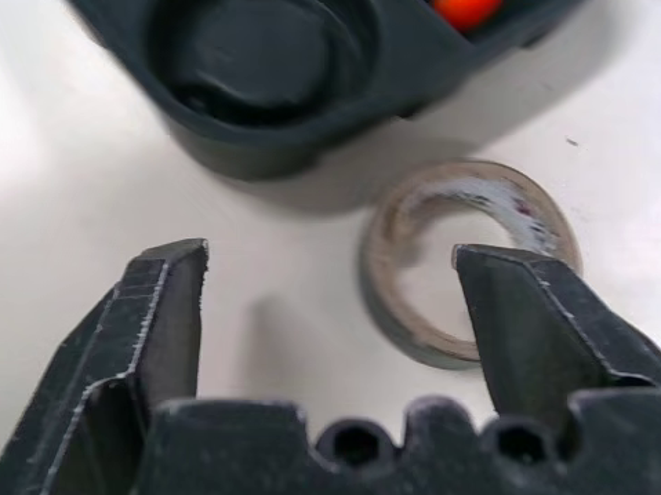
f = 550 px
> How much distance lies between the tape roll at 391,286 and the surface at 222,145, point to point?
5.0 cm
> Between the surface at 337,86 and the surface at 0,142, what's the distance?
8.5 cm
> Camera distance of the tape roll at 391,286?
13.0 cm
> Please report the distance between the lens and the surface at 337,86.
12.8 cm
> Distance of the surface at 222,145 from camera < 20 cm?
yes
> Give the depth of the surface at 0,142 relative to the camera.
13.2 cm
